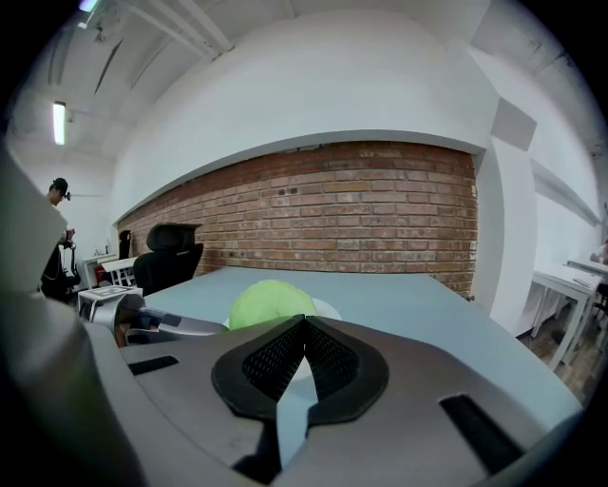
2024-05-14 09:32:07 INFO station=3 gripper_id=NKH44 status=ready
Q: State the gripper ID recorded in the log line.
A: The gripper ID is NKH44.
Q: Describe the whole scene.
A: A gripper with dark, textured jaws reaches over a table towards a rounded object in an indoor room. Behind the table is a brick wall set beneath a white wall, with a black chair and a person wearing a cap off to the left. More desks can be seen at the right edge.
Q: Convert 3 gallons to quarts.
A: 12 quarts
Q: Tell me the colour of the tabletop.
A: The tabletop is light blue.
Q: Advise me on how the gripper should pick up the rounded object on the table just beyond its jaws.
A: Open the jaws wide enough to fit around it, then close them slowly and gently so it isn't crushed or pushed away.
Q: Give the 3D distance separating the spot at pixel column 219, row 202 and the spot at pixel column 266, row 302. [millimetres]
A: 972 mm
